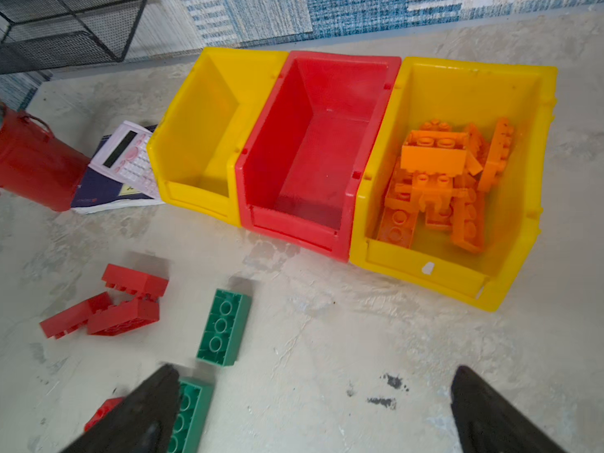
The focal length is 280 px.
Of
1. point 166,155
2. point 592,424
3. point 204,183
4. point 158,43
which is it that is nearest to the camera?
point 592,424

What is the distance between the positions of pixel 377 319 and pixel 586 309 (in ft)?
0.541

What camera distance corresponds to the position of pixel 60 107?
558 millimetres

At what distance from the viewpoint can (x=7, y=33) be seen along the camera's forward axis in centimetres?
53.7

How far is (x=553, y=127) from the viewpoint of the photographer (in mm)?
268

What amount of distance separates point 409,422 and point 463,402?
0.560 ft

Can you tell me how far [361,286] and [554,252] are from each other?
170 mm

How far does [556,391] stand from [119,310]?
40.4cm

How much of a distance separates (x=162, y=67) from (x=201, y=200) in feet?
1.078

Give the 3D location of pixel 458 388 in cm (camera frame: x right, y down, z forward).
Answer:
(5.1, 5.0, 8.8)

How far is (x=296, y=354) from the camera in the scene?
10.43 inches

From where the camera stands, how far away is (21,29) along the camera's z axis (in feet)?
1.747

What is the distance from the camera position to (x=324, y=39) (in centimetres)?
43.8

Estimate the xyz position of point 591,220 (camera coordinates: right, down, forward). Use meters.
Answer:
(0.254, -0.005, 0.230)

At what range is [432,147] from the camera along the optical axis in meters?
0.214

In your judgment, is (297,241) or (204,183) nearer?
(297,241)

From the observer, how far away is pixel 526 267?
23.3 centimetres

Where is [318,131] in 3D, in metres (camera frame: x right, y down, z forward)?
(0.022, -0.110, 0.346)

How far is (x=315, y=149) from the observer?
0.338m

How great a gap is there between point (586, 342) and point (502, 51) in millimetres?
297

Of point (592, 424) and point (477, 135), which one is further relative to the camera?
point (477, 135)

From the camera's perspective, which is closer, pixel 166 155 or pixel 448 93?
pixel 448 93

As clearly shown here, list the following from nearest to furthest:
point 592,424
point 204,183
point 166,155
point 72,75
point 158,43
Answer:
point 592,424 < point 166,155 < point 204,183 < point 158,43 < point 72,75
